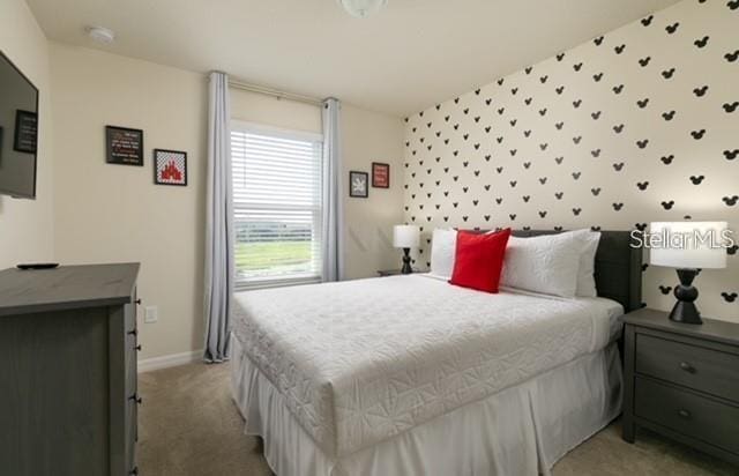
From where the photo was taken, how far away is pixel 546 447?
169 centimetres

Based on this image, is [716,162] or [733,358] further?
[716,162]

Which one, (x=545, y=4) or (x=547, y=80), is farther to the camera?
(x=547, y=80)

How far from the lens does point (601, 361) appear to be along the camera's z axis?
2016 mm

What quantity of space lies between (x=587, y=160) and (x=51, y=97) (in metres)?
3.86

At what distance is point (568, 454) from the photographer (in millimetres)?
1753

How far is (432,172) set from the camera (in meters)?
3.76

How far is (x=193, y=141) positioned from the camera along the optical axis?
9.53 ft

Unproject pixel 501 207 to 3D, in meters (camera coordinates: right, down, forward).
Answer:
(1.18, -0.27, 3.02)

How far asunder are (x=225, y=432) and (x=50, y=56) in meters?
2.84

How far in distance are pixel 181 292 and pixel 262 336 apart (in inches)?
67.1

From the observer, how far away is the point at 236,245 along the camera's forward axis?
317cm

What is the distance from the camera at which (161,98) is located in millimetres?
2764

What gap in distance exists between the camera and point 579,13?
2.10m

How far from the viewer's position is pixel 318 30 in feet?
7.46

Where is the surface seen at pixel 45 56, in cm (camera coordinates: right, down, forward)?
(-224, -126, 234)

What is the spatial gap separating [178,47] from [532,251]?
2935mm

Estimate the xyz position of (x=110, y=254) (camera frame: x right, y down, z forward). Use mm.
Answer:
(-2007, 130, 2619)

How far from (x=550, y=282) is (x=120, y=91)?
3423 mm

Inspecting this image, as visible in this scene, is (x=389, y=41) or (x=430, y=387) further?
(x=389, y=41)

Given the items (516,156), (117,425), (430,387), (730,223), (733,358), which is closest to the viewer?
(117,425)

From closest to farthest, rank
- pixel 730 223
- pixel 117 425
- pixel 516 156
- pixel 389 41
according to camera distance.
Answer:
1. pixel 117 425
2. pixel 730 223
3. pixel 389 41
4. pixel 516 156

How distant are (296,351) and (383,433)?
43cm
